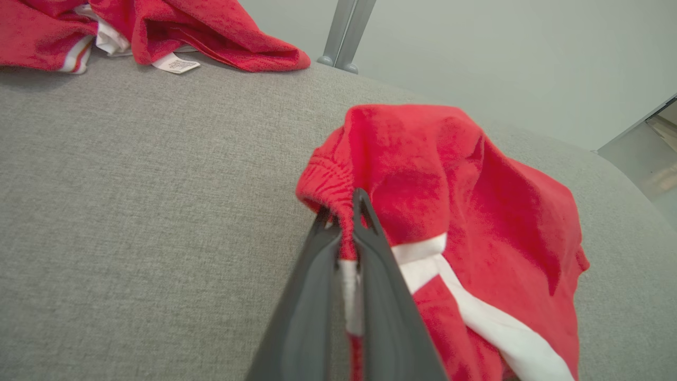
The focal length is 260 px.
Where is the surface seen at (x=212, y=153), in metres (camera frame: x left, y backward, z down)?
(0.090, -0.183, -0.021)

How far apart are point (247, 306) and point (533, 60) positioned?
32.04 inches

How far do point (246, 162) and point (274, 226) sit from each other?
5.5cm

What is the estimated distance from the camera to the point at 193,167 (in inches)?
6.77

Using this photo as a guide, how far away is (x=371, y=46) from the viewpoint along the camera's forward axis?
0.601m

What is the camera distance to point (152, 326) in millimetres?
118

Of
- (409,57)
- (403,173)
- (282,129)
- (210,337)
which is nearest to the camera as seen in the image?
(403,173)

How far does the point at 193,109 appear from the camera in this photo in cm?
20.2

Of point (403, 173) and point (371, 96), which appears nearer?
point (403, 173)

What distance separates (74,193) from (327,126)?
18.2 centimetres

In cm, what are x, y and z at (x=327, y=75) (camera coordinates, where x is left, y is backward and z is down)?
(1.4, -31.4, -13.0)

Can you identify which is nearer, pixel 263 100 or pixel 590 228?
pixel 263 100

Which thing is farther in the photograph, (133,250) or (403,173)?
(133,250)

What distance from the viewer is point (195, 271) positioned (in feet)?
0.448

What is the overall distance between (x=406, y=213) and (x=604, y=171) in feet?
1.841

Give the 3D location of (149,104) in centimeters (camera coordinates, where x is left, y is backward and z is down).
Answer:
(14.4, -19.2, -5.9)

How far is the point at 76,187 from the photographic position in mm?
141

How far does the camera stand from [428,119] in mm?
107

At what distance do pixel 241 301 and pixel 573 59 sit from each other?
35.06 inches

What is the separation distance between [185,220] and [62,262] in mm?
58

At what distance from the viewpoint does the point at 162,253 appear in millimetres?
136

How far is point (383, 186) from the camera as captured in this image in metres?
0.099

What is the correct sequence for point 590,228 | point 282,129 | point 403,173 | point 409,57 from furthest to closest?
point 409,57 > point 590,228 > point 282,129 > point 403,173
